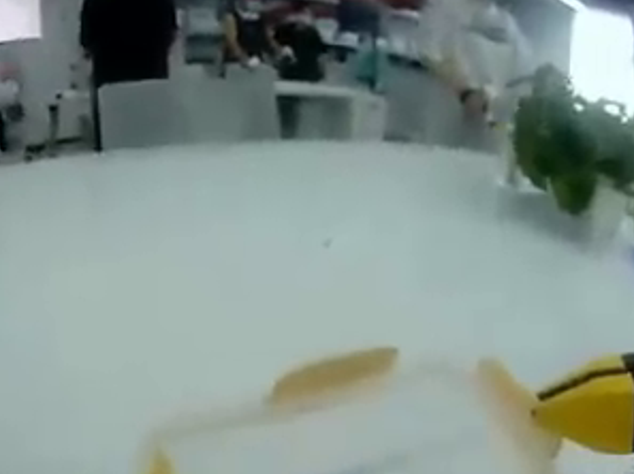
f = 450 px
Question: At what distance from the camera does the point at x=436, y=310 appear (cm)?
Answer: 48 cm

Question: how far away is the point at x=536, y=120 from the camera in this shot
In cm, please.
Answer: 75 cm

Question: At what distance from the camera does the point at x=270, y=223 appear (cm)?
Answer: 66 cm

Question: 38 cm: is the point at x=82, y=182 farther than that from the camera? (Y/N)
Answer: Y

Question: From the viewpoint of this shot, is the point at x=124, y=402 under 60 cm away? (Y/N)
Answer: Y

